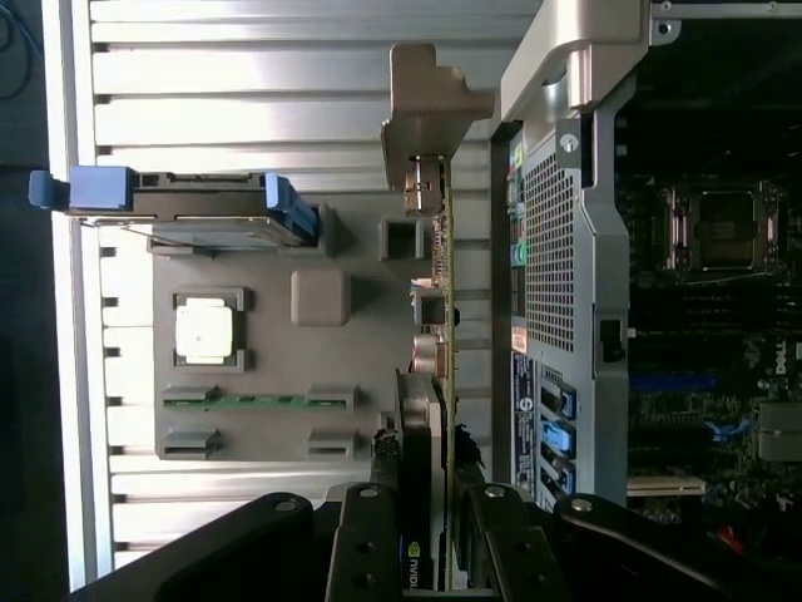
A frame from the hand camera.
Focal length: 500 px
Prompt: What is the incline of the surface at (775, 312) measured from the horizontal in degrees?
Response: 2

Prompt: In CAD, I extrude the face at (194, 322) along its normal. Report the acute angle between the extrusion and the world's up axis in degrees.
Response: 4

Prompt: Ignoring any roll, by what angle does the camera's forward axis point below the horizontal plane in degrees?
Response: 89

